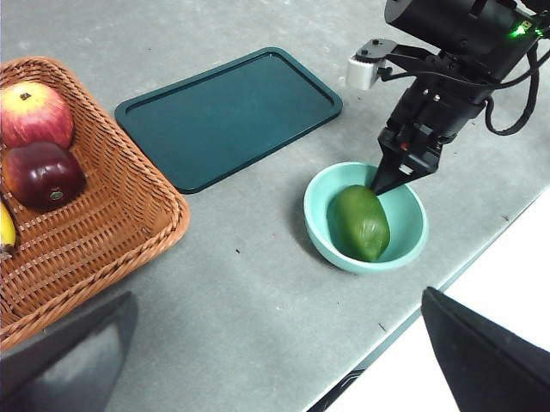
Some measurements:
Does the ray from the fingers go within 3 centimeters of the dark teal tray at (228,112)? no
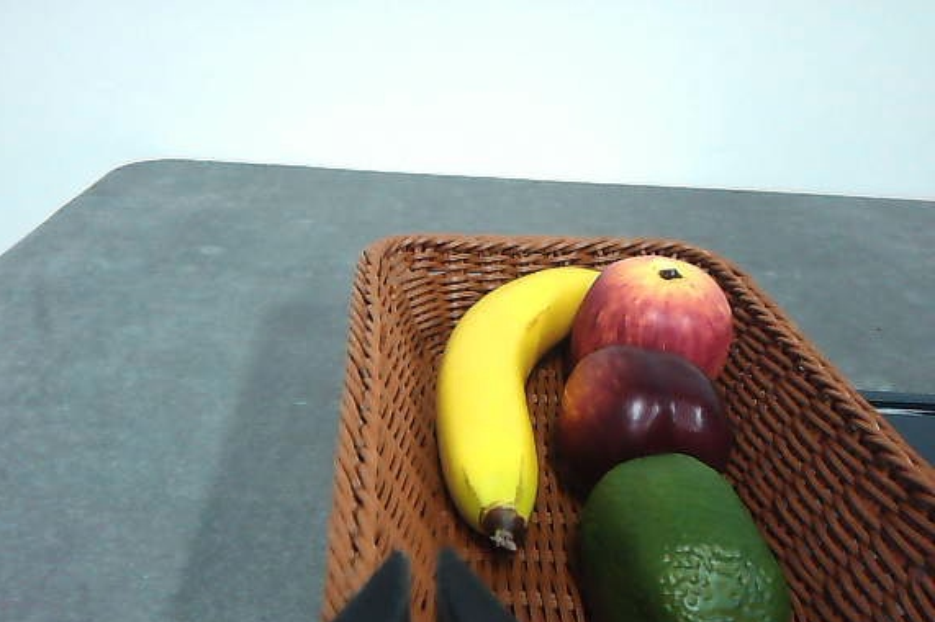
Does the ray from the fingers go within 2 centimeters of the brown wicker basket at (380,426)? no
